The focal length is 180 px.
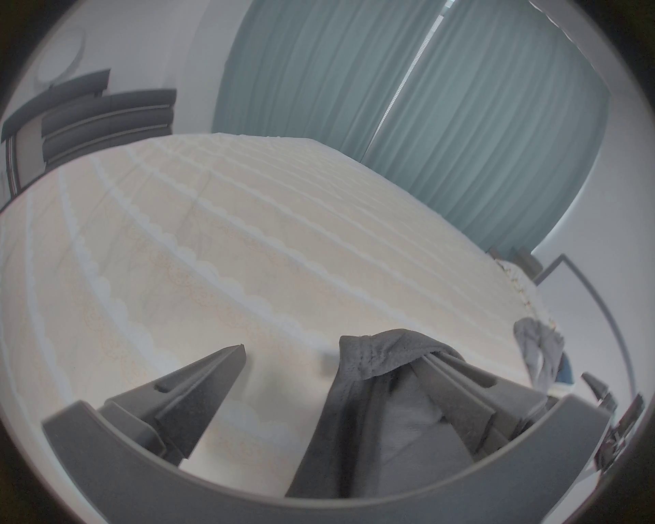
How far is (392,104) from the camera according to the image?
0.903m

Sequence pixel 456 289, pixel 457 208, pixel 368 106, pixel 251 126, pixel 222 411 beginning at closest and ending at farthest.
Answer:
pixel 222 411 < pixel 456 289 < pixel 368 106 < pixel 457 208 < pixel 251 126

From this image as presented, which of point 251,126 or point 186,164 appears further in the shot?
point 251,126

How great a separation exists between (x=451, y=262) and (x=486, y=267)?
17.78 inches

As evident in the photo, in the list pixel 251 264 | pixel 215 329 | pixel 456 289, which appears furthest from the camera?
pixel 456 289

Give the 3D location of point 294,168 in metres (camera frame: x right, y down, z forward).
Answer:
(-0.080, -0.235, 0.411)

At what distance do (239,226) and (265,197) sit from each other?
0.088 m

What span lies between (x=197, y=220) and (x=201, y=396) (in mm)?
185

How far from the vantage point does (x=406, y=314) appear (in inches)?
8.08

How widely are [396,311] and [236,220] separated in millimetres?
222

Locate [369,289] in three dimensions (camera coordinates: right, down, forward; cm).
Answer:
(5.2, 3.2, 21.0)

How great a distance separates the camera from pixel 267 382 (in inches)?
4.06

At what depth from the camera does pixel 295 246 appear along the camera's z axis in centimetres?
20.9

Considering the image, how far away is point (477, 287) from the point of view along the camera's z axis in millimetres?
400

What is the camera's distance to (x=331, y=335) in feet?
0.488

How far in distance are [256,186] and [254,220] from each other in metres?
0.101

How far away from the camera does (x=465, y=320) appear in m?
0.257

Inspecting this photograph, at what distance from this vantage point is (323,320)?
15.6 cm

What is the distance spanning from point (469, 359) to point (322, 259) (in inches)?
10.23

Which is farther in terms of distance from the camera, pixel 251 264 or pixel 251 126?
pixel 251 126

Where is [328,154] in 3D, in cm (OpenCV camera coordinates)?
(0.6, -50.1, 75.1)

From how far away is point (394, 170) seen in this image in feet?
3.792

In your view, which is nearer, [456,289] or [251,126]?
[456,289]
